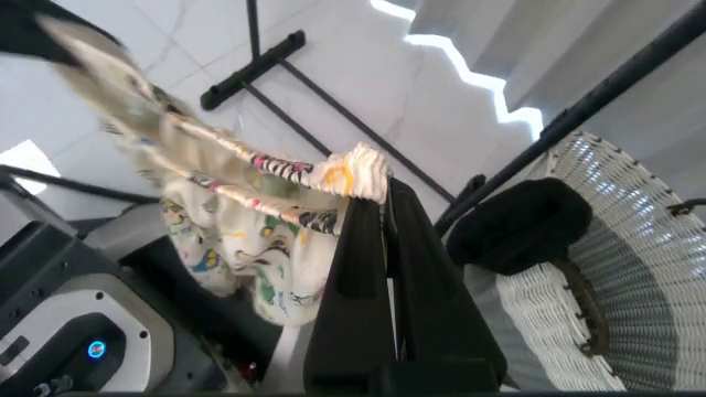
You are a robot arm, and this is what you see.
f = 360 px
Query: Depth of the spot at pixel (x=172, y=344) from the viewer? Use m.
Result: 0.371
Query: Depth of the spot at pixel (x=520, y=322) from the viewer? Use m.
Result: 0.594
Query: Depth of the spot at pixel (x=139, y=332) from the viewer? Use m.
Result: 0.359
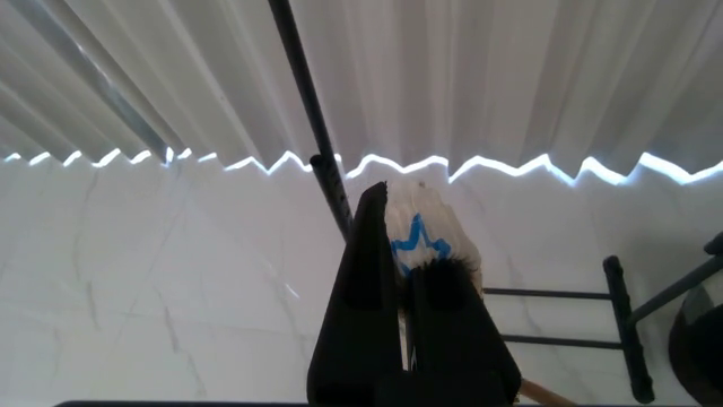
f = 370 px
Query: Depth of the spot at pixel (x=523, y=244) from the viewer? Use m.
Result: 1.242
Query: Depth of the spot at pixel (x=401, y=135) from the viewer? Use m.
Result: 1.333
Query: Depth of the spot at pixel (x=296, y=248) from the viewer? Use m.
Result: 1.365
